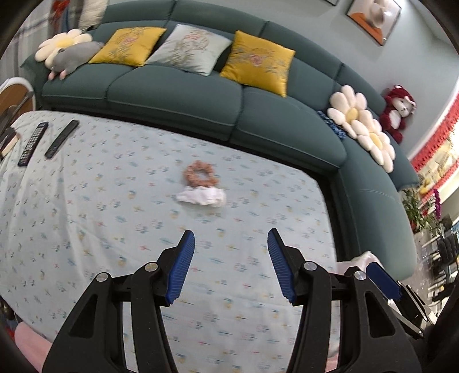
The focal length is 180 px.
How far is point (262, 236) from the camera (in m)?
0.357
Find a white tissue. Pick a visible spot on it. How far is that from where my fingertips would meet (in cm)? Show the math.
Where the fingertips would meet: at (229, 232), depth: about 13.1 cm
White tissue: at (214, 197), depth: about 33.9 cm
Forward = object depth - fingertip depth = 33.9 - 13.1 = 20.8 cm
Right of the fingertips: about -3.0 cm
Down from the fingertips: about -1.4 cm
Straight-line distance = sqrt(forward^2 + right^2 + down^2) = sqrt(20.8^2 + (-3.0)^2 + (-1.4)^2) = 21.1 cm
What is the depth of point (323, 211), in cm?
46.2
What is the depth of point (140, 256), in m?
0.258
